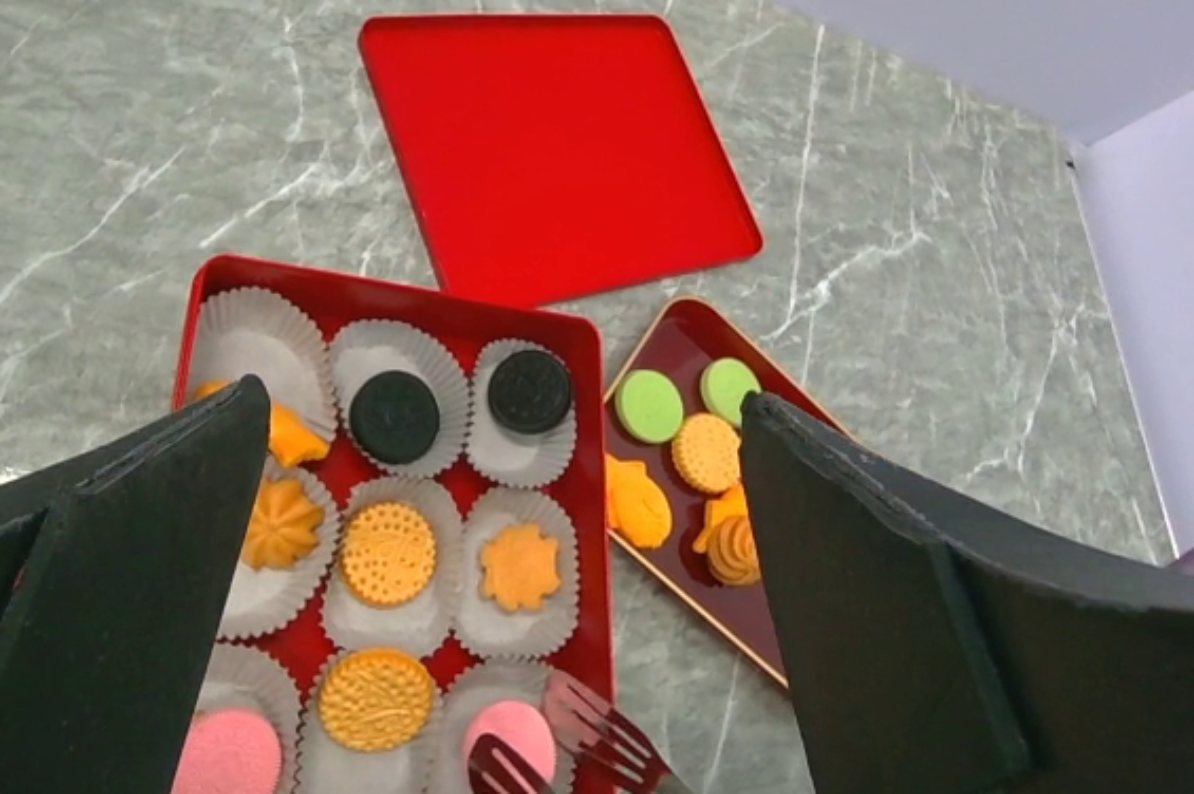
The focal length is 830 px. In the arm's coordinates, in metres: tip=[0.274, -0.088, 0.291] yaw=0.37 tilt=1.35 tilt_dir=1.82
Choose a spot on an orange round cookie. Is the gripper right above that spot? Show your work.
Orange round cookie: at (375, 704)
Going straight down, the gripper lands at: (244, 577)
Error right in the image ≈ 0.058 m
Error up in the image ≈ -0.052 m
Image right, in the arm's axes = (cos(yaw), sin(yaw)) = (cos(0.37), sin(0.37)) = (0.932, 0.362)
Image up, in the arm's axes = (-sin(yaw), cos(yaw)) = (-0.362, 0.932)
Move = error right * image right + error up * image up = 0.058 * (0.932, 0.362) + (-0.052) * (-0.362, 0.932) = (0.073, -0.027) m
New position = tip + move = (0.274, -0.088) + (0.073, -0.027) = (0.347, -0.115) m
Distance to move = sqrt(0.073^2 + (-0.027)^2) = 0.078 m
Lined up (within 0.02 m)? 0.078 >= 0.02, so no
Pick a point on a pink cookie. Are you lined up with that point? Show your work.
Pink cookie: at (516, 723)
Going straight down, the gripper lands at: (244, 577)
Error right in the image ≈ 0.133 m
Error up in the image ≈ -0.059 m
Image right, in the arm's axes = (cos(yaw), sin(yaw)) = (cos(0.37), sin(0.37)) = (0.932, 0.362)
Image up, in the arm's axes = (-sin(yaw), cos(yaw)) = (-0.362, 0.932)
Move = error right * image right + error up * image up = 0.133 * (0.932, 0.362) + (-0.059) * (-0.362, 0.932) = (0.145, -0.007) m
New position = tip + move = (0.274, -0.088) + (0.145, -0.007) = (0.419, -0.095) m
Distance to move = sqrt(0.145^2 + (-0.007)^2) = 0.145 m
Lined up (within 0.02 m)? 0.145 >= 0.02, so no
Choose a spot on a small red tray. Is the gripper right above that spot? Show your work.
Small red tray: at (567, 174)
Going straight down, the gripper lands at: (244, 577)
Error right in the image ≈ 0.162 m
Error up in the image ≈ 0.262 m
Image right, in the arm's axes = (cos(yaw), sin(yaw)) = (cos(0.37), sin(0.37)) = (0.932, 0.362)
Image up, in the arm's axes = (-sin(yaw), cos(yaw)) = (-0.362, 0.932)
Move = error right * image right + error up * image up = 0.162 * (0.932, 0.362) + 0.262 * (-0.362, 0.932) = (0.056, 0.303) m
New position = tip + move = (0.274, -0.088) + (0.056, 0.303) = (0.330, 0.215) m
Distance to move = sqrt(0.056^2 + 0.303^2) = 0.308 m
Lined up (within 0.02 m)? 0.308 >= 0.02, so no
